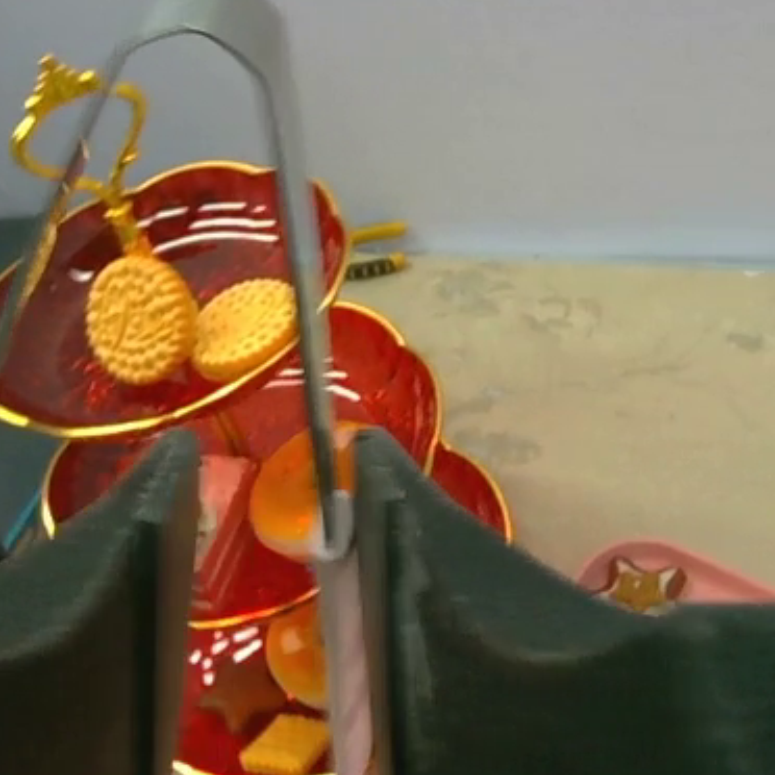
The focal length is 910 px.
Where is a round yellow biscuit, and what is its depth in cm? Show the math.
Position in the image: (140, 313)
Opposite edges: (141, 255), (141, 384)
Apparent span = 384 - 255 = 129 px
True span ≈ 4.8 cm
Distance from the camera = focal length × true span / apparent span = 910 × 4.8 / 129 = 33.9 cm
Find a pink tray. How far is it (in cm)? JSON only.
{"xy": [698, 580], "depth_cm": 45.4}
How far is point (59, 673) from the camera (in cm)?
5.3
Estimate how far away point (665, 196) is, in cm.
63.6
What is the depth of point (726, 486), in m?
0.49
